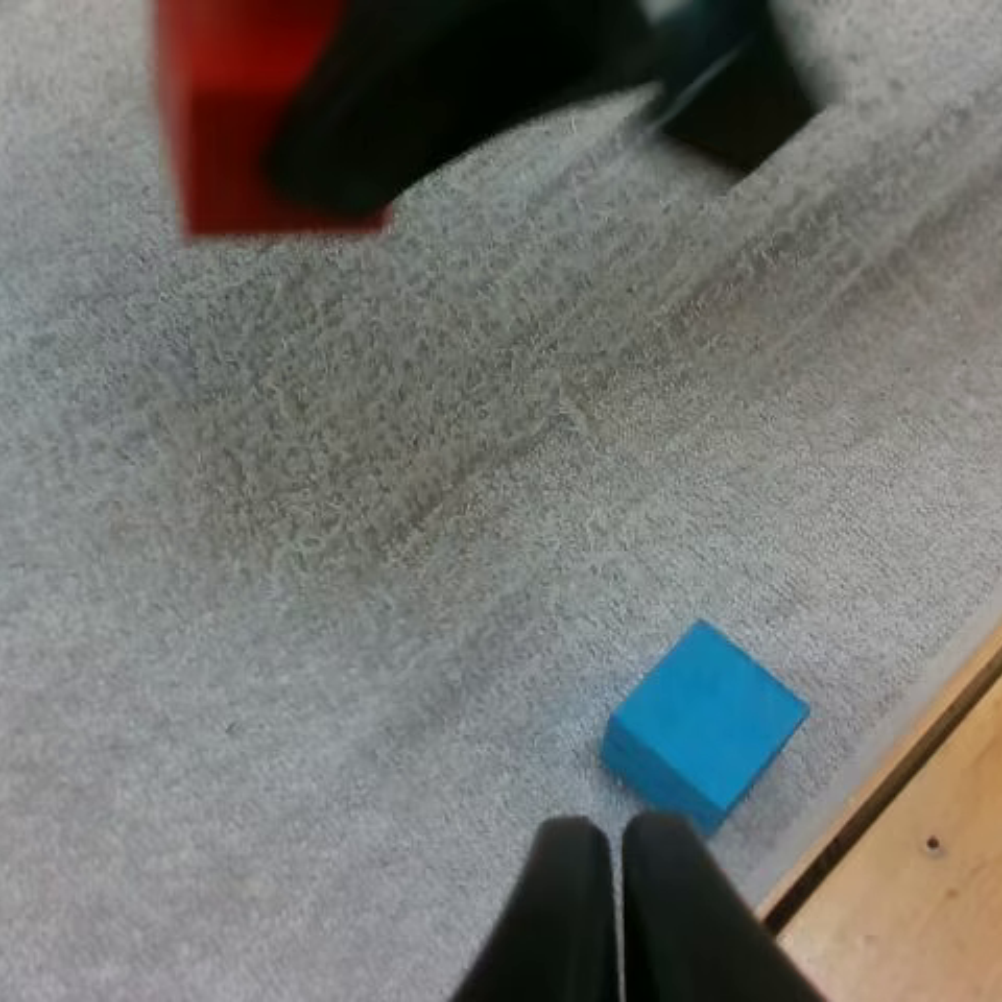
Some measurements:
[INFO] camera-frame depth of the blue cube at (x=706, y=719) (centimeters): 33.9
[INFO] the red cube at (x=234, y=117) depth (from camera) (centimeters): 21.5
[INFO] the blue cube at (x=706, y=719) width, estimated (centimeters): 4.0
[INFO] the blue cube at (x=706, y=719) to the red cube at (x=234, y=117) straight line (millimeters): 197
